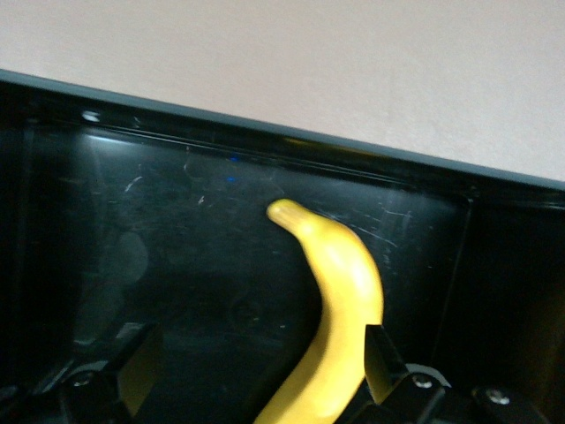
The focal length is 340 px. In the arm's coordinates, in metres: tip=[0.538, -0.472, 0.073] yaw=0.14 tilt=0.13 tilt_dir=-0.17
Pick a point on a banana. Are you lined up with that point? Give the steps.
Banana: pixel (316, 392)
Where the gripper would land: (257, 291)
Error right in the image ≈ 0.034 m
Error up in the image ≈ -0.054 m
Image right, in the arm's axes = (cos(yaw), sin(yaw)) = (cos(0.14), sin(0.14)) = (0.990, 0.140)
Image up, in the arm's axes = (-sin(yaw), cos(yaw)) = (-0.140, 0.990)
Move = error right × image right + error up × image up = 0.034 × (0.990, 0.140) + (-0.054) × (-0.140, 0.990) = (0.041, -0.049) m
Goal = tip + move = (0.538, -0.472) + (0.041, -0.049) = (0.579, -0.521) m
Distance to move = √(0.041² + (-0.049)²) = 0.064 m
Lined up (within 0.02 m)? 0.064 ≥ 0.02, so no
